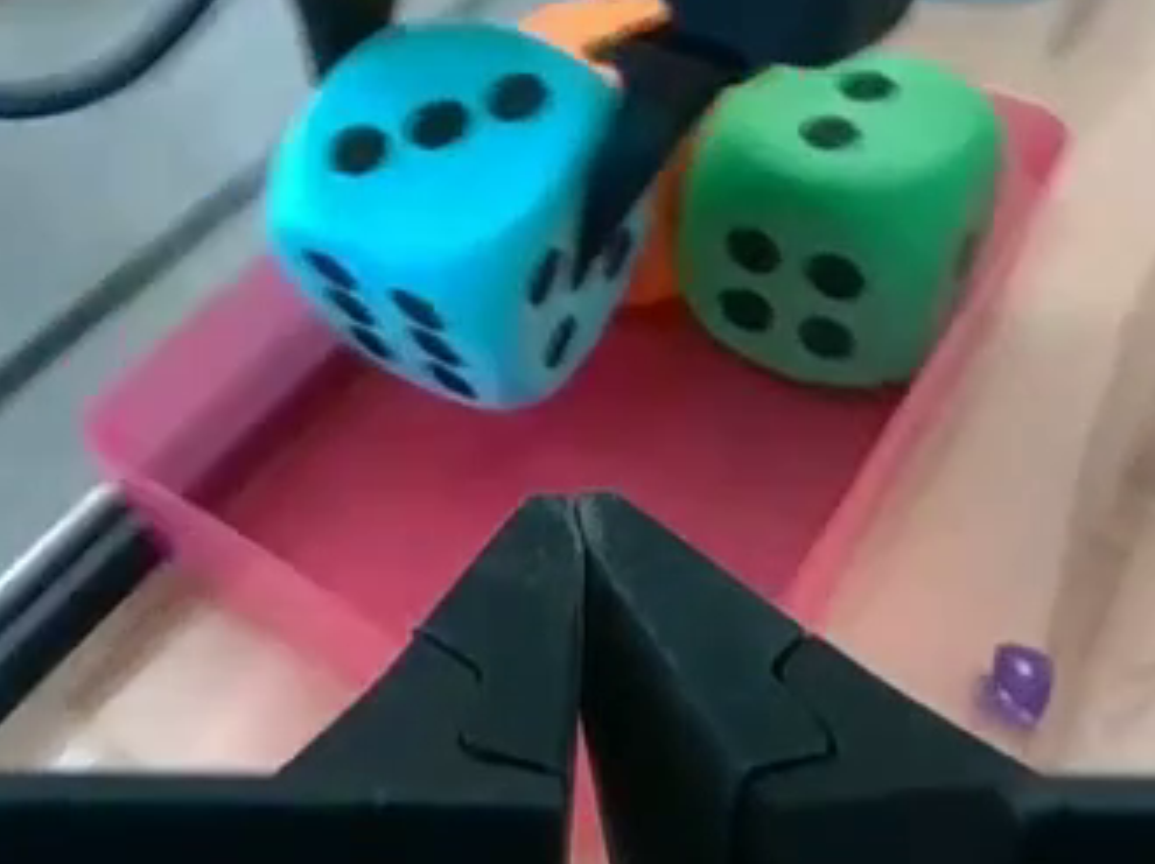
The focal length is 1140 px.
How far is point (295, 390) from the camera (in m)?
0.38
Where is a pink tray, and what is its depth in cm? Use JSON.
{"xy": [327, 484], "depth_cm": 36.1}
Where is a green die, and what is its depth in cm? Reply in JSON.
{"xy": [848, 152], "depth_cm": 32.0}
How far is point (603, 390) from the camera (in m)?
0.37
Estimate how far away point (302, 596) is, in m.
0.27
